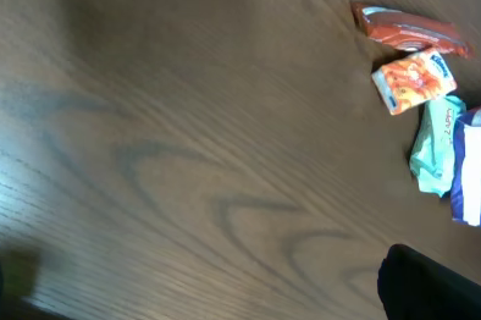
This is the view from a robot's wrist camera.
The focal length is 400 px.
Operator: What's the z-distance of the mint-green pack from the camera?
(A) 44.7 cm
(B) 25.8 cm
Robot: A
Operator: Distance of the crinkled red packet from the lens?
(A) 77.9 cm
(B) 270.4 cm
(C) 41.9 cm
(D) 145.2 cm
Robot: C
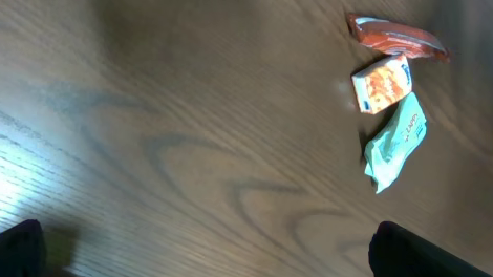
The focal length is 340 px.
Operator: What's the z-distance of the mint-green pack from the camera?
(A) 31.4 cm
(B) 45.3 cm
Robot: B
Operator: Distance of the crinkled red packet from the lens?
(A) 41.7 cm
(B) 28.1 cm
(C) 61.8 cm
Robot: A
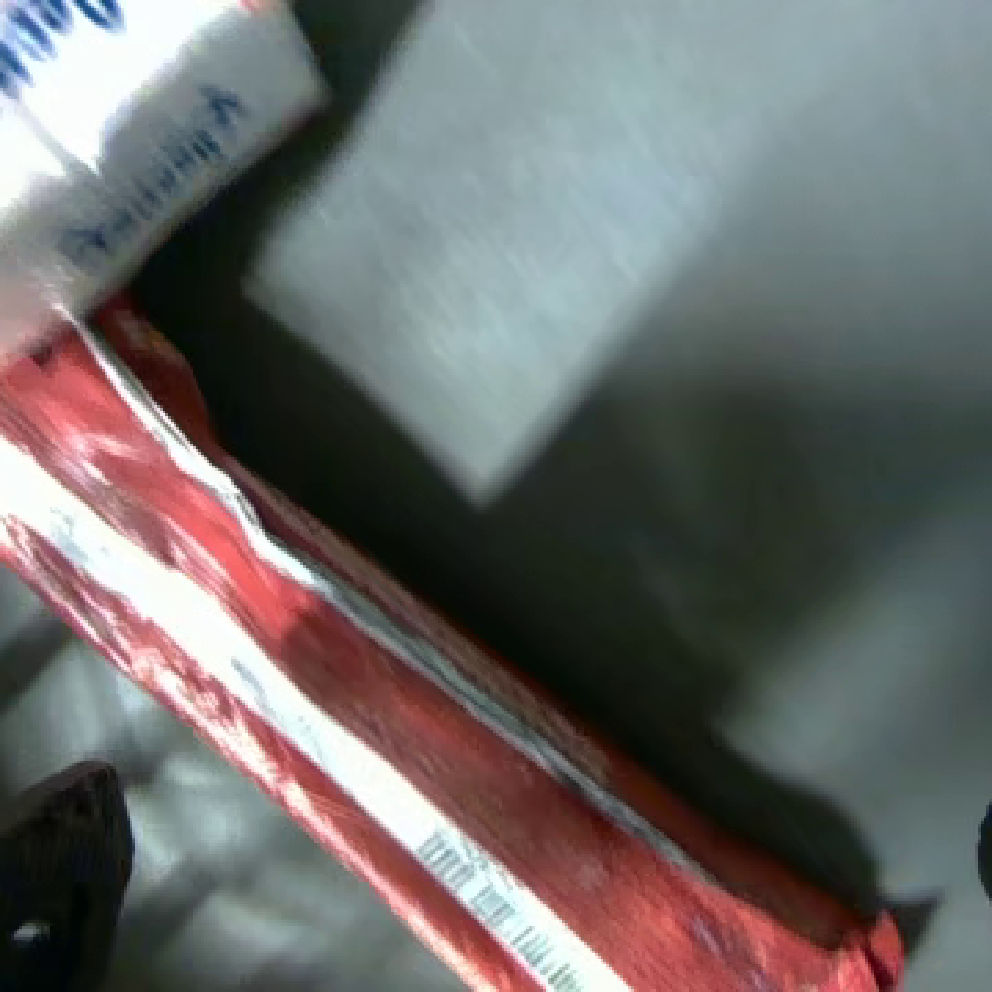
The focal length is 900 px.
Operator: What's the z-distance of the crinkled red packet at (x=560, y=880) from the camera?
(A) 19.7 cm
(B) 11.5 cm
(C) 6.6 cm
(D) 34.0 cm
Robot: B
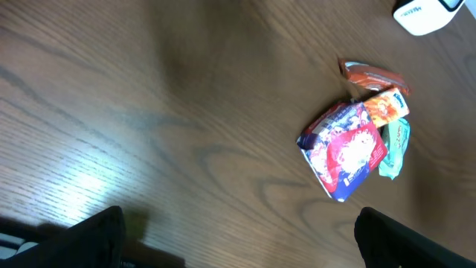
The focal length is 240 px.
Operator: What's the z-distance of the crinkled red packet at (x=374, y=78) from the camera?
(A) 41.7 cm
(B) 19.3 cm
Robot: A
